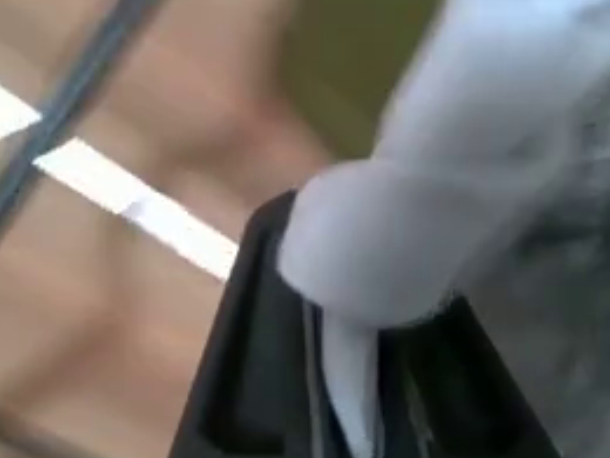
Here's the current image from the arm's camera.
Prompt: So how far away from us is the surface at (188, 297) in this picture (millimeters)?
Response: 745 mm.

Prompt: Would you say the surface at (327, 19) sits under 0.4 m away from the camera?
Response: No.

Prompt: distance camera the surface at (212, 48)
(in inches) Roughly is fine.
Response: 26 in.

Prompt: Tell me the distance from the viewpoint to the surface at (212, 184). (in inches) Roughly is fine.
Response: 28 in.

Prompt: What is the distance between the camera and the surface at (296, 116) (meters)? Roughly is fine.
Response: 0.72 m.

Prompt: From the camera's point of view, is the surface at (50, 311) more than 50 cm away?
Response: Yes.

